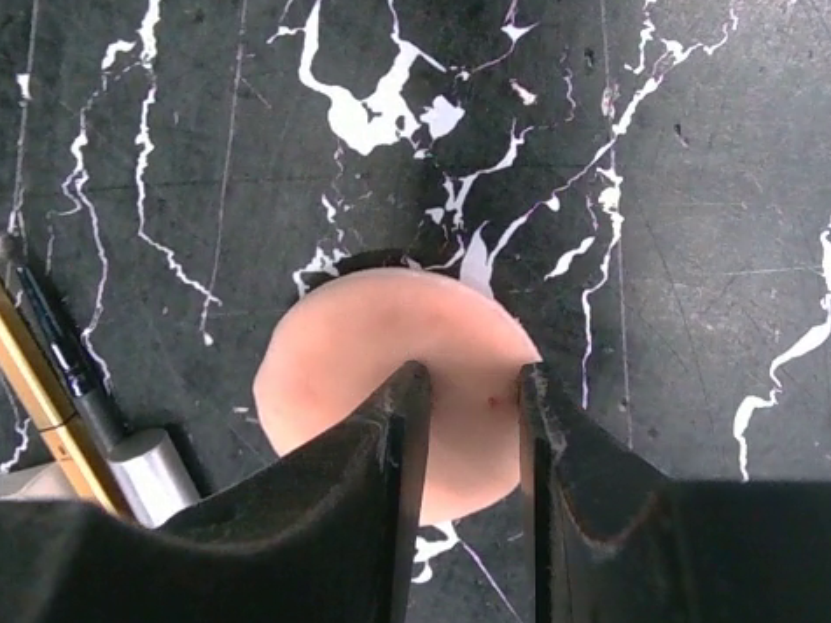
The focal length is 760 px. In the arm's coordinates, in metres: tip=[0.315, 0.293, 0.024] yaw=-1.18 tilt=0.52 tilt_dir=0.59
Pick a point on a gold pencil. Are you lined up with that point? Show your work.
Gold pencil: at (28, 361)
Where the gripper would land: (468, 380)
Error right in the picture ≈ -0.095 m
Error up in the picture ≈ -0.002 m
Picture right, in the arm's axes = (cos(yaw), sin(yaw)) = (cos(-1.18), sin(-1.18)) = (0.381, -0.925)
Picture up, in the arm's axes = (-sin(yaw), cos(yaw)) = (0.925, 0.381)
Move = error right × picture right + error up × picture up = -0.095 × (0.381, -0.925) + (-0.002) × (0.925, 0.381) = (-0.038, 0.087) m
Goal = tip + move = (0.315, 0.293) + (-0.038, 0.087) = (0.277, 0.380) m
Distance to move = √((-0.038)² + 0.087²) = 0.095 m
Lined up (within 0.02 m)? 0.095 ≥ 0.02, so no
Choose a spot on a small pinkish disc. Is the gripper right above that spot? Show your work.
Small pinkish disc: at (345, 343)
Where the gripper would land: (468, 380)
Error right in the picture ≈ -0.024 m
Error up in the picture ≈ 0.008 m
Picture right, in the arm's axes = (cos(yaw), sin(yaw)) = (cos(-1.18), sin(-1.18)) = (0.381, -0.925)
Picture up, in the arm's axes = (-sin(yaw), cos(yaw)) = (0.925, 0.381)
Move = error right × picture right + error up × picture up = -0.024 × (0.381, -0.925) + 0.008 × (0.925, 0.381) = (-0.002, 0.025) m
Goal = tip + move = (0.315, 0.293) + (-0.002, 0.025) = (0.313, 0.318) m
Distance to move = √((-0.002)² + 0.025²) = 0.025 m
Lined up (within 0.02 m)? 0.025 ≥ 0.02, so no
